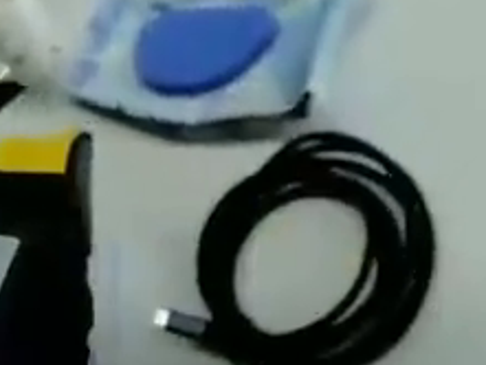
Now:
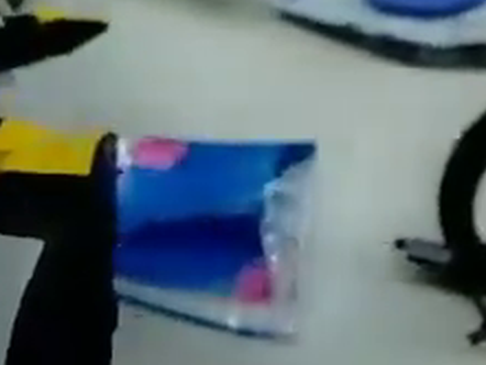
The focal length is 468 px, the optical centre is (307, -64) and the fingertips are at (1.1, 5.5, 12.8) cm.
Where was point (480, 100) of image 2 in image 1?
[232, 175]
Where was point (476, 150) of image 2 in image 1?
[230, 225]
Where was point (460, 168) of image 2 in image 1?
[211, 243]
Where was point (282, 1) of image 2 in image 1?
[73, 86]
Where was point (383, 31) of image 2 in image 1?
[150, 113]
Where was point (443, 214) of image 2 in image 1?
[202, 287]
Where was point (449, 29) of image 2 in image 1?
[206, 105]
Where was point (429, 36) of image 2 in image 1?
[187, 114]
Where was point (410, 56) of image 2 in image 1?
[175, 134]
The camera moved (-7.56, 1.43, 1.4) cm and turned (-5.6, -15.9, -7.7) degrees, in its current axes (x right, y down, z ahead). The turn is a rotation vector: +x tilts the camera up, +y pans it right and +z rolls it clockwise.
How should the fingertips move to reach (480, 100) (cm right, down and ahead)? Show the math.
Same point in image 1: (232, 175)
Lens distortion: too large to triangulate
Estimated depth ~ 21.5 cm
Right of the camera ~ 8.7 cm
Down from the camera ~ 8.3 cm
From the fingertips = (right, down, depth) - fingertips = (8.7, 8.3, 21.5) - (1.1, 5.5, 12.8) = (7.6, 2.8, 8.7) cm
Between the fingers? no
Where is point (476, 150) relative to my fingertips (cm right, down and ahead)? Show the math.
Same point in image 1: (230, 225)
Lens distortion: too large to triangulate
Estimated depth ~ 18.5 cm
Right of the camera ~ 7.6 cm
Down from the camera ~ 9.6 cm
From the fingertips = (right, down, depth) - fingertips = (7.6, 9.6, 18.5) - (1.1, 5.5, 12.8) = (6.5, 4.1, 5.7) cm
Between the fingers? no
